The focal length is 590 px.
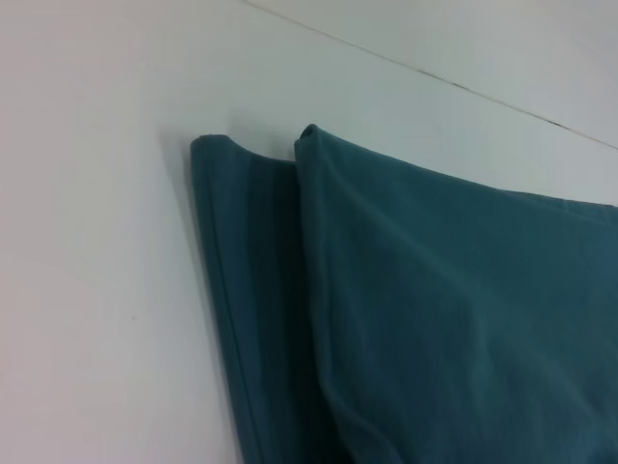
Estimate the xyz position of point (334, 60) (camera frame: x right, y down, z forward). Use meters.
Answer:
(0.018, -0.100, 0.334)

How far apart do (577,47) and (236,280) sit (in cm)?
51.1

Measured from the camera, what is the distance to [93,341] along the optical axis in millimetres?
188

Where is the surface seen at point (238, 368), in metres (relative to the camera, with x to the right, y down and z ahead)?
(-0.022, 0.046, 0.207)

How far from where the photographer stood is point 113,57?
246 mm

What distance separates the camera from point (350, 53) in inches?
13.66

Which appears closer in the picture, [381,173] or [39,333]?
[39,333]

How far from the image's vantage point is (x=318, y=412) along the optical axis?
212mm

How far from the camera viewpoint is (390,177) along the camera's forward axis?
28.6cm

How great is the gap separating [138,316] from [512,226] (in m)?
0.233

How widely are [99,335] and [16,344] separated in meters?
0.024

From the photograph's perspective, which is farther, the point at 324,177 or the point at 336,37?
the point at 336,37

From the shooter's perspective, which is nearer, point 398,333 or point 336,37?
point 398,333

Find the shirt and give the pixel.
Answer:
(435, 309)

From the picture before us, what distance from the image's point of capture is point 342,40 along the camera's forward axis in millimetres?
350

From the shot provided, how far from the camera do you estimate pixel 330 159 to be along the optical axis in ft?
0.830

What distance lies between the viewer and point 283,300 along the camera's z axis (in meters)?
0.226

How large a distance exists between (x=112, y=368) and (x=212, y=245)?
5.9 centimetres
